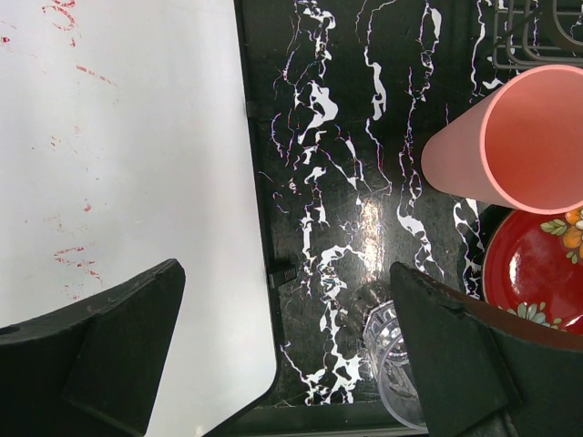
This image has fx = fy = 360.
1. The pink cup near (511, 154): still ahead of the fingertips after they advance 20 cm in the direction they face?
No
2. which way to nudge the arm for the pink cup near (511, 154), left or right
Right
